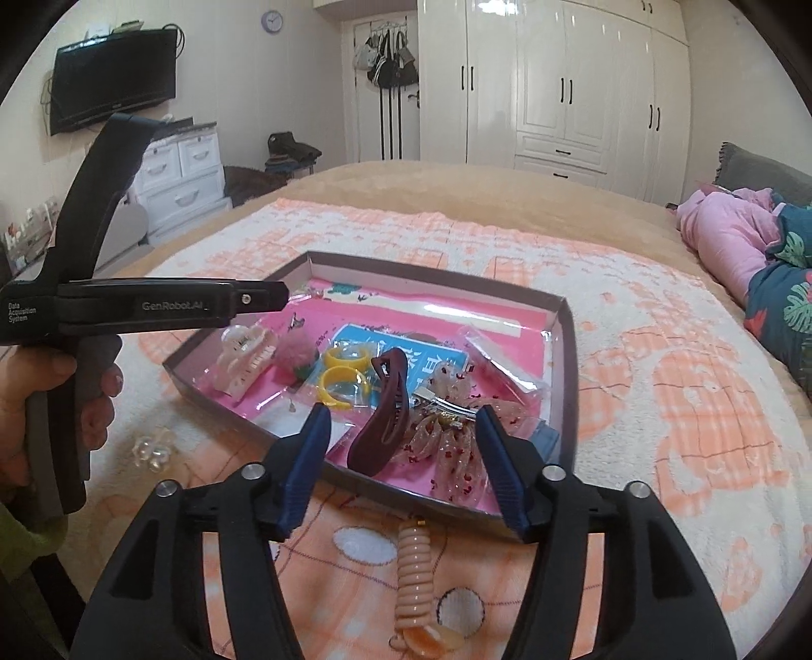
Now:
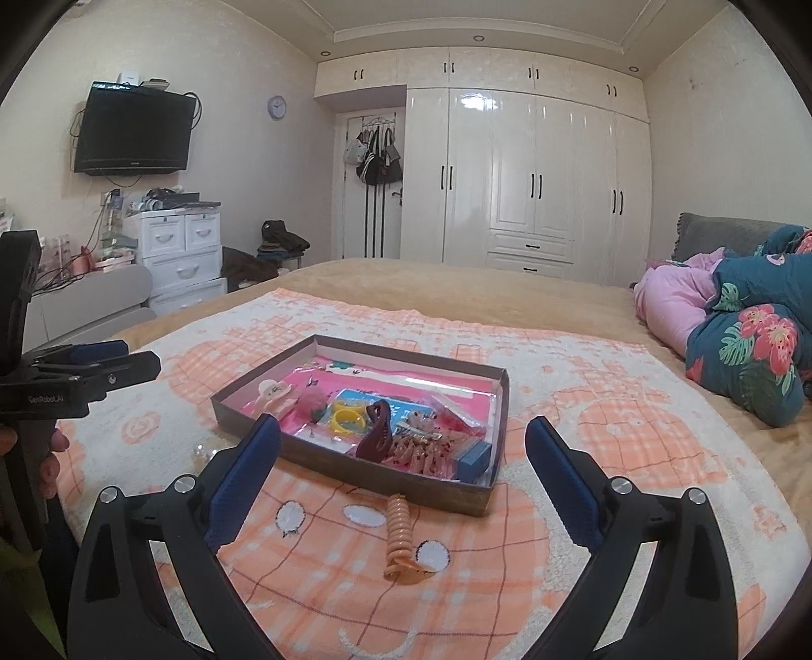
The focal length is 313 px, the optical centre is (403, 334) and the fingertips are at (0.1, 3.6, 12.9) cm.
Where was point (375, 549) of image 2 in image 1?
[380, 603]
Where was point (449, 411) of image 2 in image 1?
[490, 362]
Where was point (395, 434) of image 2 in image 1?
[413, 408]
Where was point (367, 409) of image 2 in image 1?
[373, 363]
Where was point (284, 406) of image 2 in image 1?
[256, 365]
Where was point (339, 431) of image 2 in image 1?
[331, 404]
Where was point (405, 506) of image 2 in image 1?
[424, 541]
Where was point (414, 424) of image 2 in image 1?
[441, 388]
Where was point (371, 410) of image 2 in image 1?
[378, 366]
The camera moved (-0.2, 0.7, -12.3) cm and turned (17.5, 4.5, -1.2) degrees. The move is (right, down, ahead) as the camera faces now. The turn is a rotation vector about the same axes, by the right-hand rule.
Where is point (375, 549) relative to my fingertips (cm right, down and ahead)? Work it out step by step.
In image 1: (380, 603)
Lens distortion: too large to triangulate
Depth ≈ 19.0 cm
Right of the camera ≈ -2.0 cm
Down from the camera ≈ 15.9 cm
Offset = (right, down, depth) - fingertips = (-2.0, 15.9, 19.0) - (0.1, 3.6, 12.9) = (-2.1, 12.3, 6.1) cm
Is that point where the fingertips would close? no
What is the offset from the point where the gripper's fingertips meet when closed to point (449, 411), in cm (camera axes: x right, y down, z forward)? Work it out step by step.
In image 1: (490, 362)
Lens distortion: small
With the camera's turn undone = (490, 362) rotated by (-17.5, -4.5, 1.2) degrees = (468, 465)
Shift in y = 465 - 411 = 54 px
Pixels from centre = 465 - 334 = 131 px
Depth = (focal length × move down - pixels from centre × move ahead) / shift = (313 × 0.7 - 131 × (-12.3)) / 54 = (219.1 - (-1611.3)) / 54 = 1830.4 / 54 = 33.9 cm
Right of the camera ≈ 5.2 cm
Down from the camera ≈ 8.6 cm
Offset = (right, down, depth) - fingertips = (5.2, 8.6, 33.9) - (0.1, 3.6, 12.9) = (5.1, 5.0, 21.0) cm
Is that point where the fingertips would close? no
